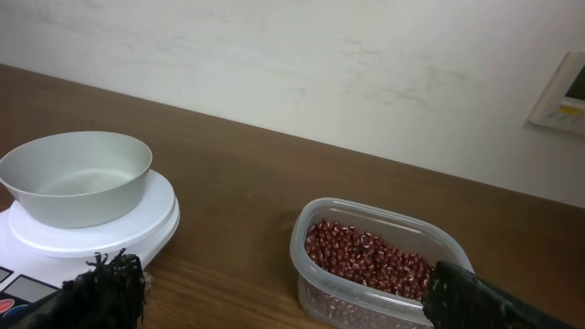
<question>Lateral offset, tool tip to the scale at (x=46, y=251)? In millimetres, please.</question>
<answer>left 204 millimetres</answer>
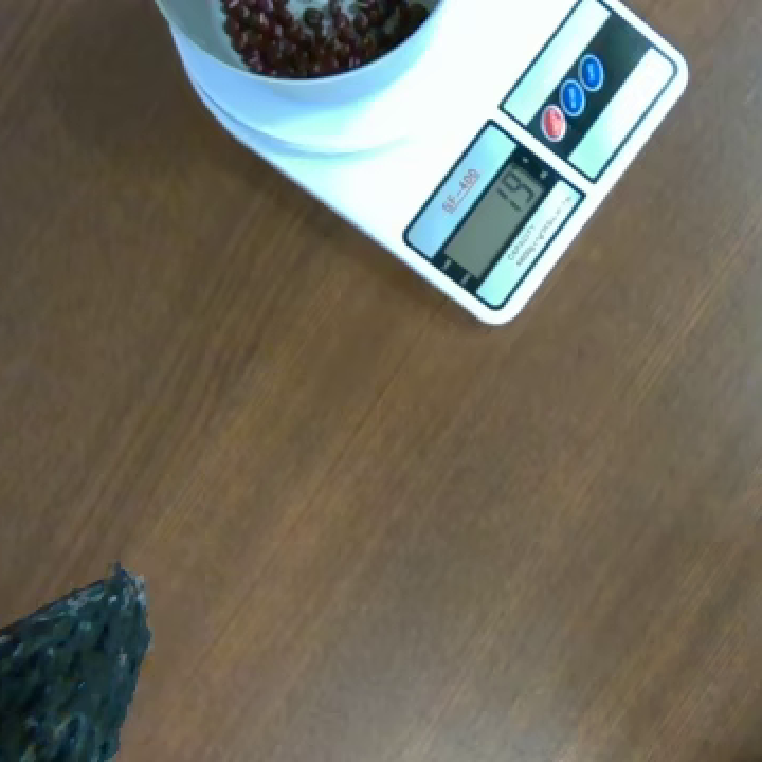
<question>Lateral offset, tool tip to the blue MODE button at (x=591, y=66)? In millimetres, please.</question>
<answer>right 52 millimetres</answer>
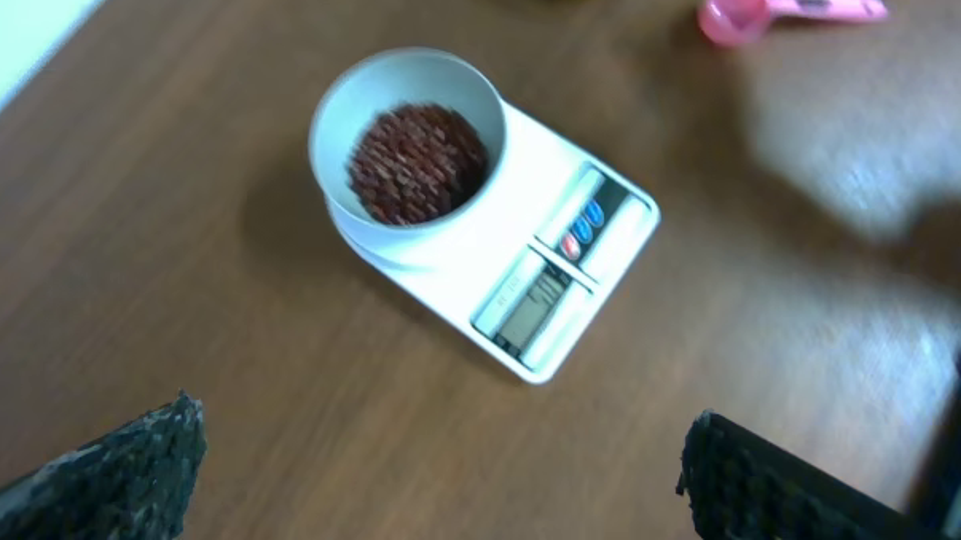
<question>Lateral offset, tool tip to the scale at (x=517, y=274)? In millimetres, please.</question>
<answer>right 44 millimetres</answer>
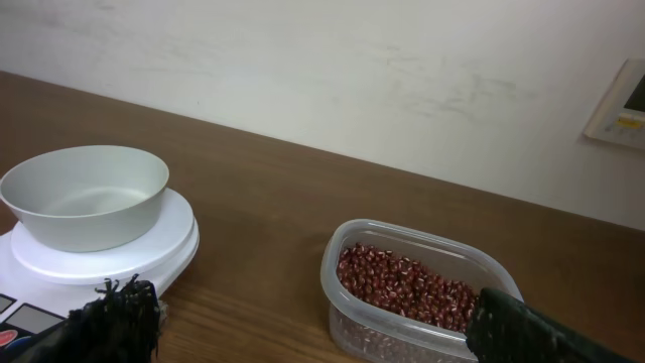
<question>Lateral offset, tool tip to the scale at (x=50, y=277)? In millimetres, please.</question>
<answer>left 205 millimetres</answer>
